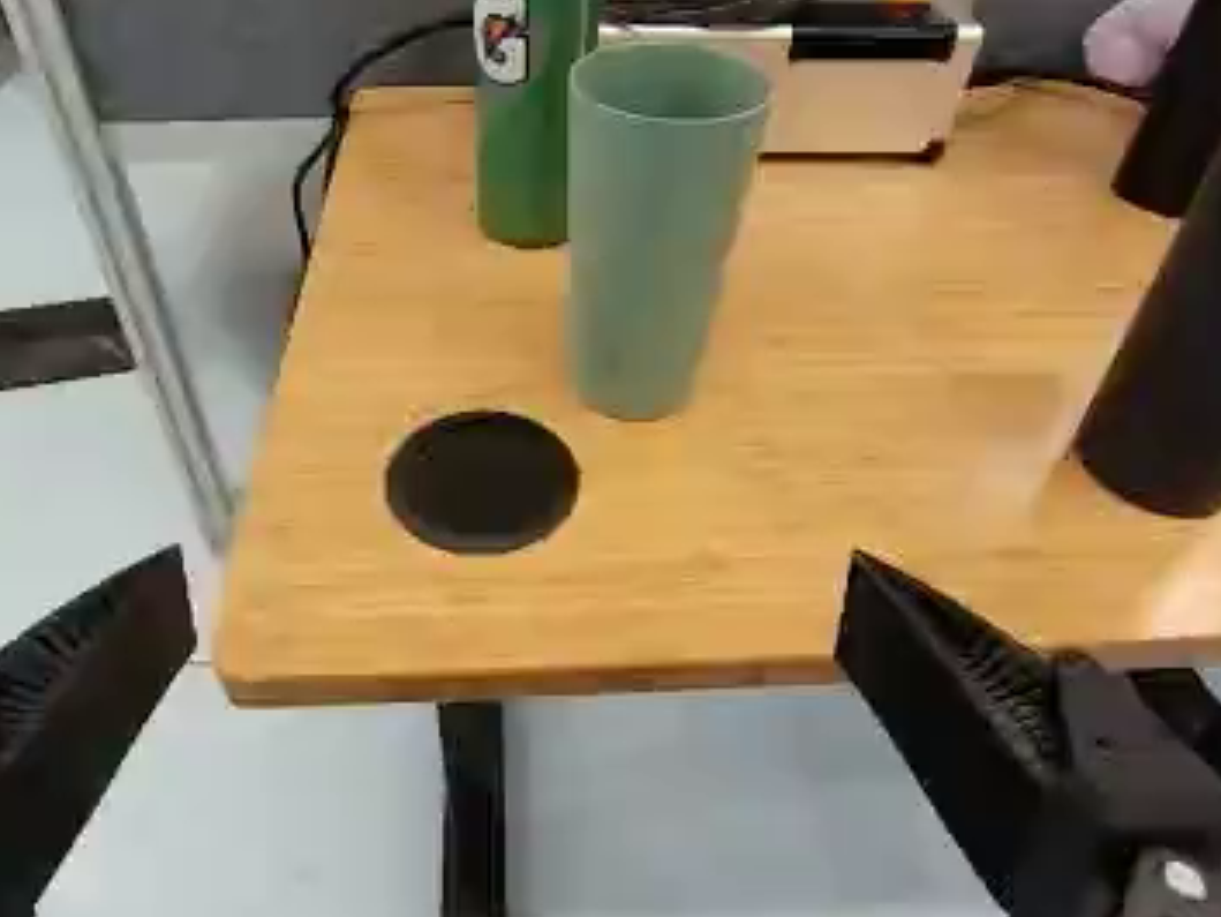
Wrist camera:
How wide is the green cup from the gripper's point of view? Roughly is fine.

7 centimetres.

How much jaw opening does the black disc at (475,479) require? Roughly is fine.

9 centimetres.

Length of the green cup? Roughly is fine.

18 centimetres.

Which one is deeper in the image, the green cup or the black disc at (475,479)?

The black disc.

